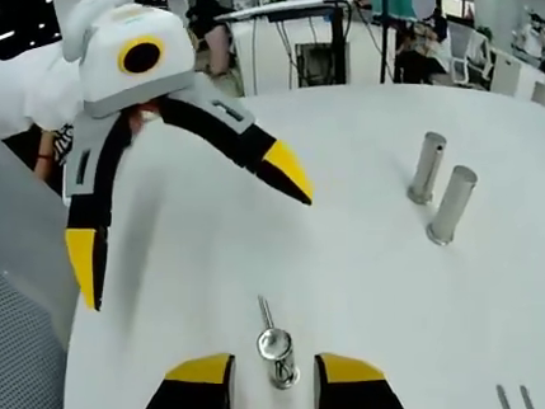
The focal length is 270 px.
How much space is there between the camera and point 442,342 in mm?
131

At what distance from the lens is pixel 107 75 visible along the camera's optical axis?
4.90 inches

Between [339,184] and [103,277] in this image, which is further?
[339,184]

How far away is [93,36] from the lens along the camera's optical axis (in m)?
0.109

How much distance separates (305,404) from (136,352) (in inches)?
4.54

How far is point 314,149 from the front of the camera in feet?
1.000

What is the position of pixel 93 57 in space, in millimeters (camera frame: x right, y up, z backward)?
(-99, 88, -113)

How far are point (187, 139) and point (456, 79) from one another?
2.526m

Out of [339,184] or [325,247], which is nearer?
[325,247]

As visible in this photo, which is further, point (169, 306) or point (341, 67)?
point (341, 67)

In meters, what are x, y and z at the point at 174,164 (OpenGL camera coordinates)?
(-0.119, 0.052, -0.317)

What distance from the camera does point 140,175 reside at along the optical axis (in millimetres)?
311

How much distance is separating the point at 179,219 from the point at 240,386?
160mm

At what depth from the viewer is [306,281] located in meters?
0.179

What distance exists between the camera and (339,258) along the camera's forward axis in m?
0.190

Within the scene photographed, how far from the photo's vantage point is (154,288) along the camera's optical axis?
18.5cm

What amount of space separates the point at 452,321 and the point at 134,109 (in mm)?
269

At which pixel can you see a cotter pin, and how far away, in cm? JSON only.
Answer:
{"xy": [267, 311], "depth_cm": 16.4}
